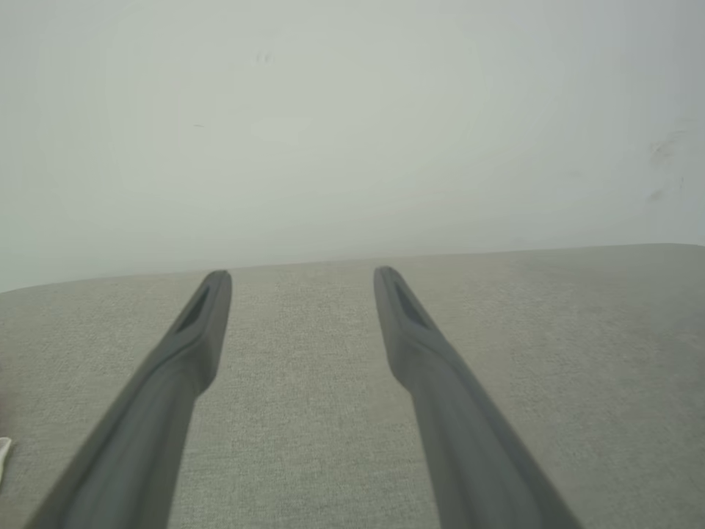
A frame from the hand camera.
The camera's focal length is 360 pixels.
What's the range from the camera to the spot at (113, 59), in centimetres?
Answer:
The spot at (113, 59) sits 45.7 cm from the camera.
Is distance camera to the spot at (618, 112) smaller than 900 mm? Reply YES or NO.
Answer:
YES
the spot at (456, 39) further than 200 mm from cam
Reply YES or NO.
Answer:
YES
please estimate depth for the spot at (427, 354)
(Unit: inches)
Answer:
The camera sees the spot at (427, 354) at a depth of 3.0 in.
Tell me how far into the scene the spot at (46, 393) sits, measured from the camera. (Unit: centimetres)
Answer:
The spot at (46, 393) appears at a camera distance of 25.4 cm.
